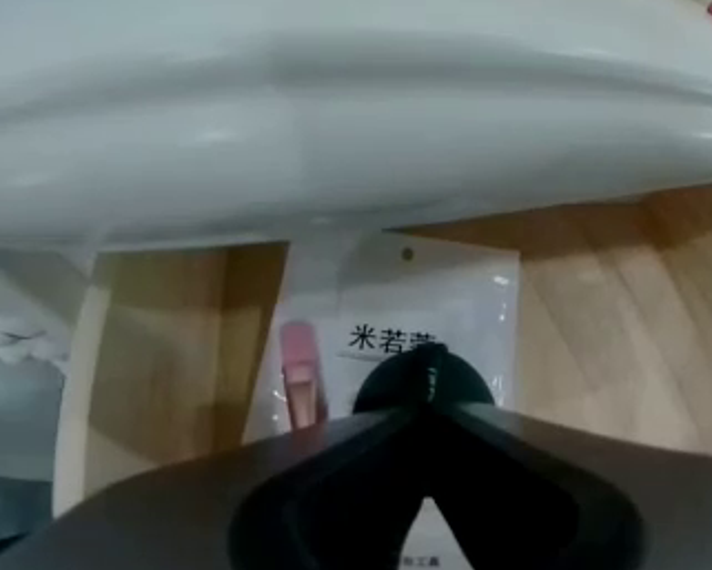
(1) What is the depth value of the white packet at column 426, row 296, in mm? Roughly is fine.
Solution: 154 millimeters
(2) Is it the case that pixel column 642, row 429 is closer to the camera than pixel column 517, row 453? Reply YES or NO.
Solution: NO
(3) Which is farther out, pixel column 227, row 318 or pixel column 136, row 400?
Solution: pixel column 227, row 318
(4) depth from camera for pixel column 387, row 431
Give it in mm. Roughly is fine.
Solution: 93 millimeters
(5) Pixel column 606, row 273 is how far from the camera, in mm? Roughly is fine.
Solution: 171 millimeters
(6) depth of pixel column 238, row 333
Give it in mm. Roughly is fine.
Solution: 153 millimeters
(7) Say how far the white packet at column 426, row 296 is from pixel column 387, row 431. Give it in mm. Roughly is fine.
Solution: 75 millimeters
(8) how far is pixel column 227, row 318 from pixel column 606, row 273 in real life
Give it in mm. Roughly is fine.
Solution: 214 millimeters
